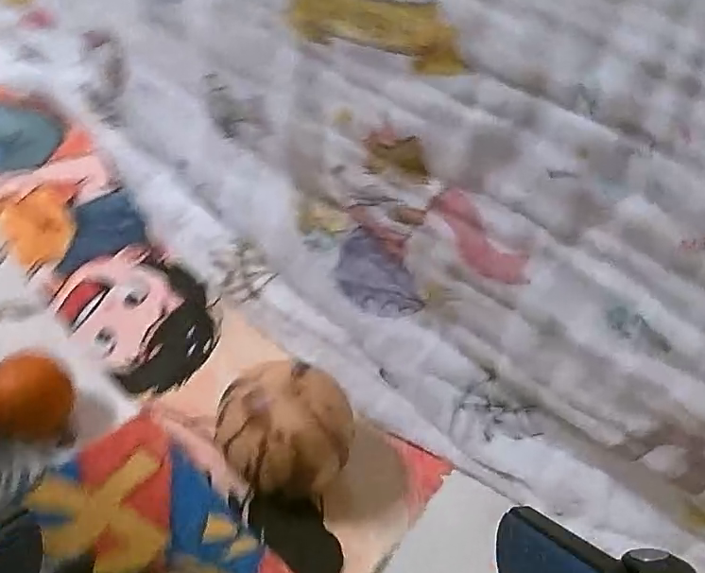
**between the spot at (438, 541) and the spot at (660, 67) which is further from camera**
the spot at (438, 541)

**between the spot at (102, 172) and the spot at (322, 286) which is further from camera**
the spot at (102, 172)

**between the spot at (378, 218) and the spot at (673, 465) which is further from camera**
the spot at (378, 218)

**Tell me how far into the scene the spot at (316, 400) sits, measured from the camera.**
approx. 24.2 centimetres

